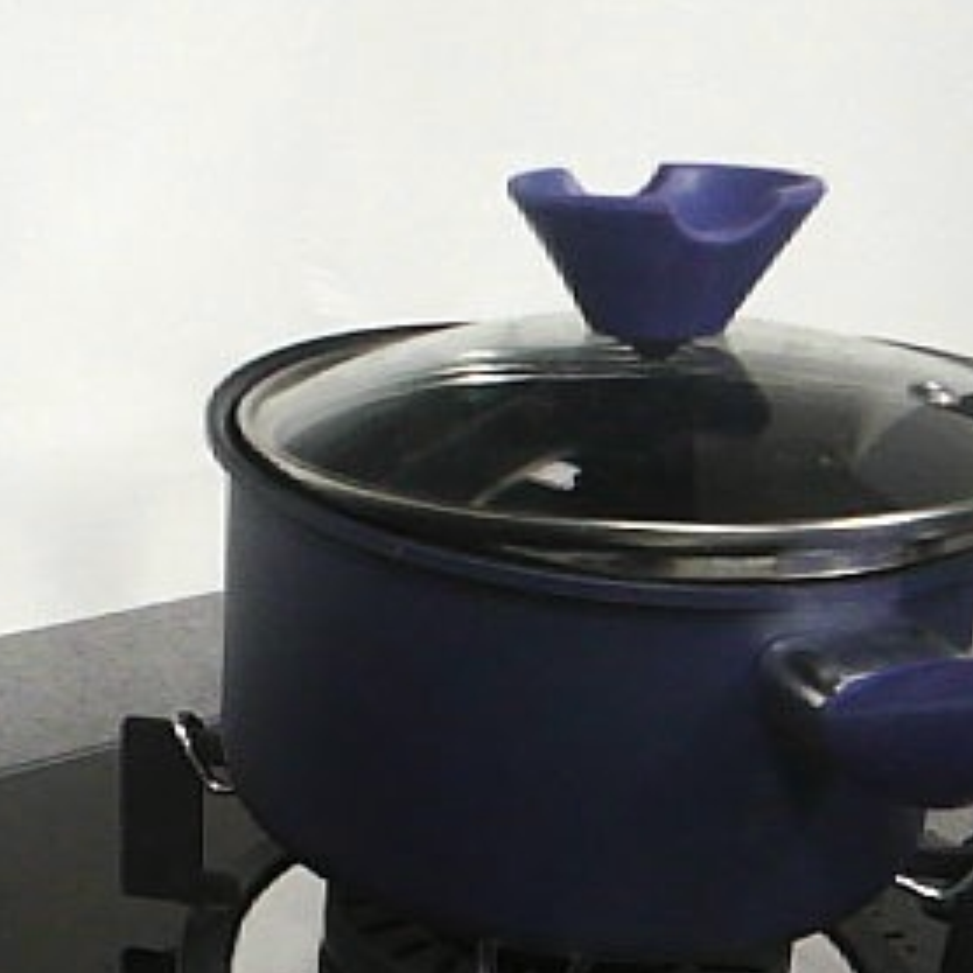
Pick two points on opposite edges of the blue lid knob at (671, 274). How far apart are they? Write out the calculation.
Real span ≈ 3.3 cm
Edges: (665, 162), (675, 348)
Apparent span = sqrt((675 - 665)^2 + (348 - 162)^2) = 186 px
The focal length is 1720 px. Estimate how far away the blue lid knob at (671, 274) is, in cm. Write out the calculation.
Depth = focal length * real span / apparent span = 1720 * 3.3 / 186 = 30.5 cm
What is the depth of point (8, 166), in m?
0.52
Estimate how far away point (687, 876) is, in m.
0.29
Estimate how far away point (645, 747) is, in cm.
27.8
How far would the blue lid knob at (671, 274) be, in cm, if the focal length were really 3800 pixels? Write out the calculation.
Depth = focal length * real span / apparent span = 3800 * 3.3 / 186 = 67.4 cm
